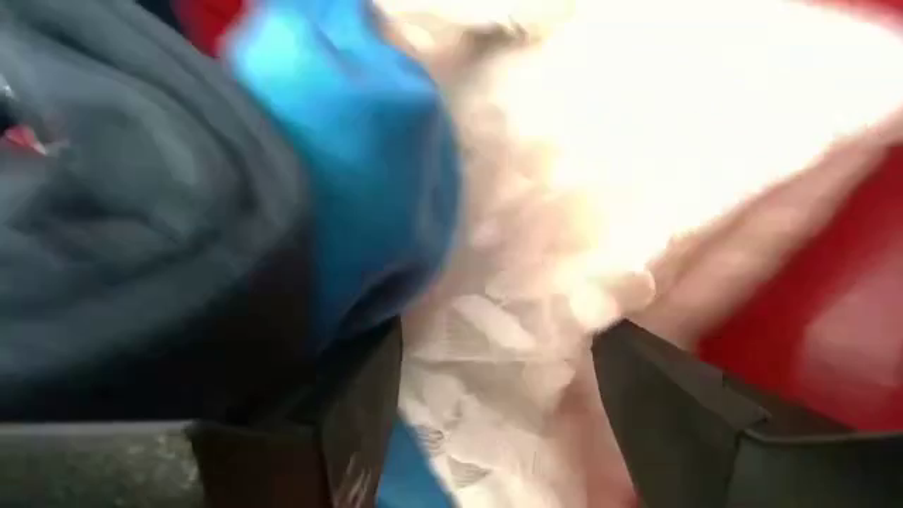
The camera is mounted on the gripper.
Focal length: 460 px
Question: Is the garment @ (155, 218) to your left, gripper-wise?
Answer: Yes.

